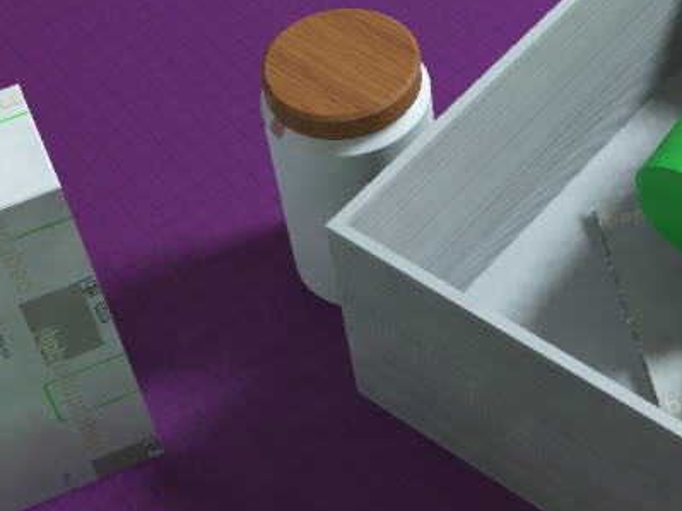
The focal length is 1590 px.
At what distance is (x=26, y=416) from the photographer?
674 millimetres

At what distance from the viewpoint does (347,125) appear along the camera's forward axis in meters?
0.670

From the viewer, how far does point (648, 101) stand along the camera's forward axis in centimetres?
83.1

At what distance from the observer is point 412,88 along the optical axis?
2.228ft

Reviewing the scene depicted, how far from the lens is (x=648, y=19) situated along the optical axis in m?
0.783

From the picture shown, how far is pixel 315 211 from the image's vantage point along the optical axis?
2.344ft

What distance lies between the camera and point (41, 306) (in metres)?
0.631

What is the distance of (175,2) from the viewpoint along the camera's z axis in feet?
3.044

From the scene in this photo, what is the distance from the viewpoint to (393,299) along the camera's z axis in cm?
65.0
